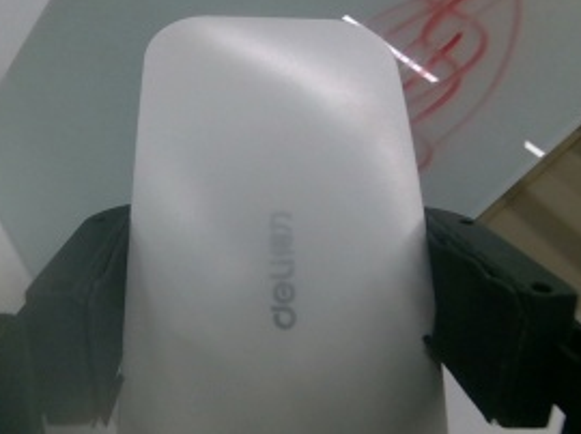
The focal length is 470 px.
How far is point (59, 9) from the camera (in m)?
0.233
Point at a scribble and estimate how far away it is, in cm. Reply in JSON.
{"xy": [450, 31], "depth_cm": 14.5}
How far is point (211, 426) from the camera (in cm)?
7.7
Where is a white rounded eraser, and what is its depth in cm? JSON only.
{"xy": [282, 377], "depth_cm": 7.9}
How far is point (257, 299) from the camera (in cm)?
8.2
